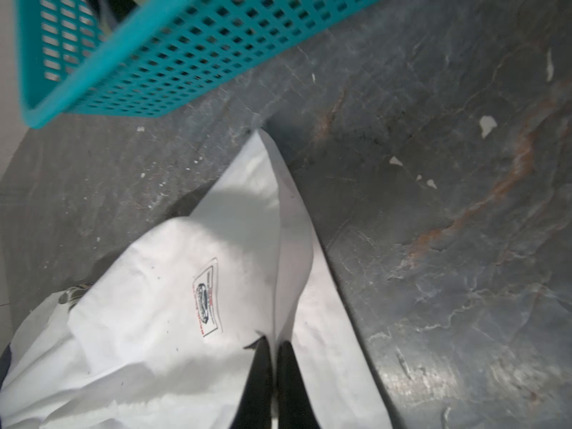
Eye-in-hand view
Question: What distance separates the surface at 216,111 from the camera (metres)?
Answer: 0.228 m

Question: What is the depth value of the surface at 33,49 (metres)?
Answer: 0.195 m

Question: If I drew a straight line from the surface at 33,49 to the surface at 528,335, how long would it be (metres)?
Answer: 0.394 m

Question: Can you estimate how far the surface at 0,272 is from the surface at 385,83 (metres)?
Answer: 0.965 m

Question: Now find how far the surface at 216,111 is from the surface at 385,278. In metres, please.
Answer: 0.199 m

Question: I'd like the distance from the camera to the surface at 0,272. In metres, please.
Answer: 0.610 m

